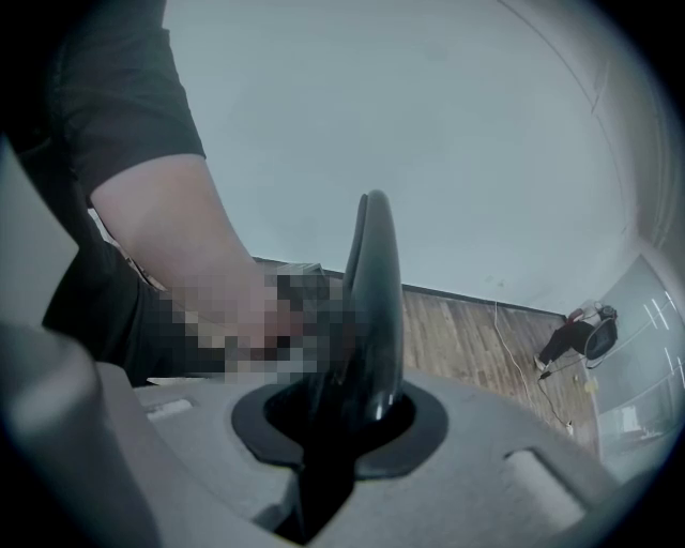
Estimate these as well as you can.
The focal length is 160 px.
the surface at column 329, row 271 distance from lens: 126.6 cm
the surface at column 439, row 248–the surface at column 343, row 137 distance: 92.8 cm
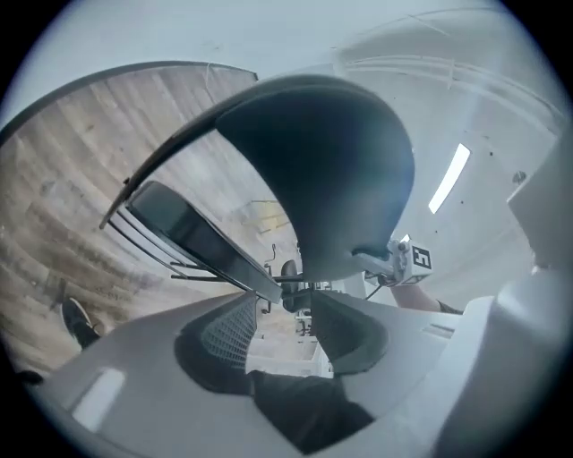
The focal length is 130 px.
the surface at column 212, row 144 distance from lens: 114.1 cm
the surface at column 218, row 173–the surface at column 198, row 165 distance: 27.2 cm
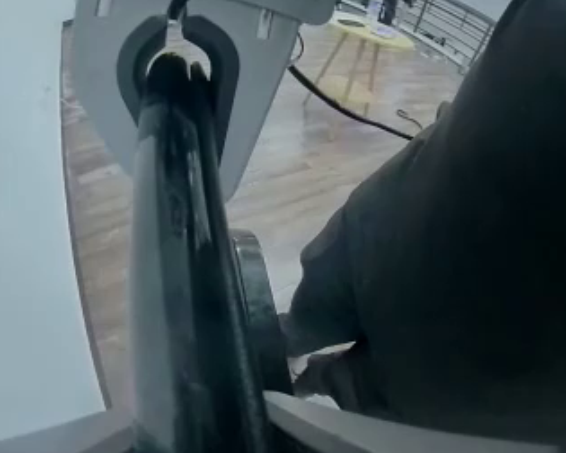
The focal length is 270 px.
the surface at column 394, row 121 distance from lens: 222.8 cm
the surface at column 248, row 110–the surface at column 257, row 53 distance: 2.7 cm
